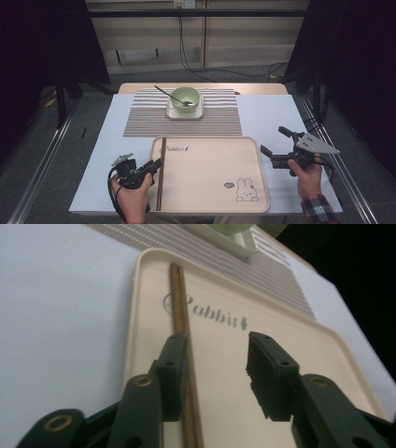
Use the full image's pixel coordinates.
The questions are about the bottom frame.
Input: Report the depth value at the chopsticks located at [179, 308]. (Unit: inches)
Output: 6.8 in
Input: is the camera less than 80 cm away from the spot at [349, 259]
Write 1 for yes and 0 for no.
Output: 0
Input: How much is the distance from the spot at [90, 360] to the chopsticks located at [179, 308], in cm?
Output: 8.2 cm
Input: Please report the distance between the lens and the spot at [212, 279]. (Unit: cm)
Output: 22.5 cm
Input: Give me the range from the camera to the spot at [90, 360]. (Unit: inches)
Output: 4.7 in
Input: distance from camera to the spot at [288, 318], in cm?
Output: 29.9 cm
